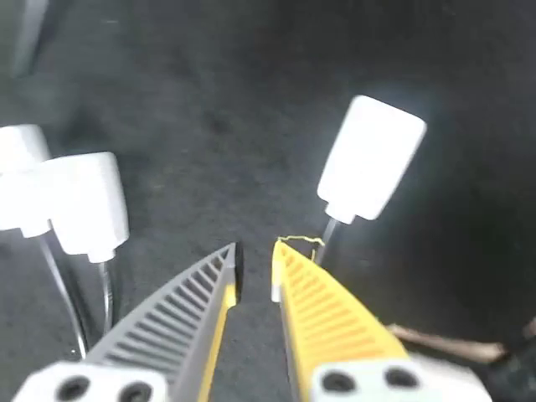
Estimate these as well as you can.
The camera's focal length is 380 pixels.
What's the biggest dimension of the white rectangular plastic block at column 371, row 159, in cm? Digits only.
6.0
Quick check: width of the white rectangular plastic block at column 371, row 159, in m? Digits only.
0.035
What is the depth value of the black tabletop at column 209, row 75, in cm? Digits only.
18.5
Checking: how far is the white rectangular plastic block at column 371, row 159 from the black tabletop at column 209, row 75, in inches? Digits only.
3.4
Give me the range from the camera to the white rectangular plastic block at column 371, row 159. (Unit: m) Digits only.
0.177
